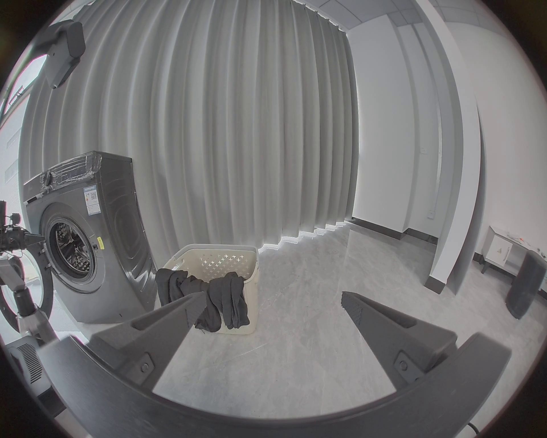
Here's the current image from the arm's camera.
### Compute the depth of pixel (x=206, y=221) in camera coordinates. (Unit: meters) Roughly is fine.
~1.01 m

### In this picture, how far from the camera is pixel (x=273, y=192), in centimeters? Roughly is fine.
~123 cm

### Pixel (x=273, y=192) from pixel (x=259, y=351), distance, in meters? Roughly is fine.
~1.08 m

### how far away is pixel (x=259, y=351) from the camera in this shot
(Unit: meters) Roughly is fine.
~0.49 m

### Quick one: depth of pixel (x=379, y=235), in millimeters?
~1551 mm

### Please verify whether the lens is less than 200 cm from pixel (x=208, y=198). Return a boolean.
true

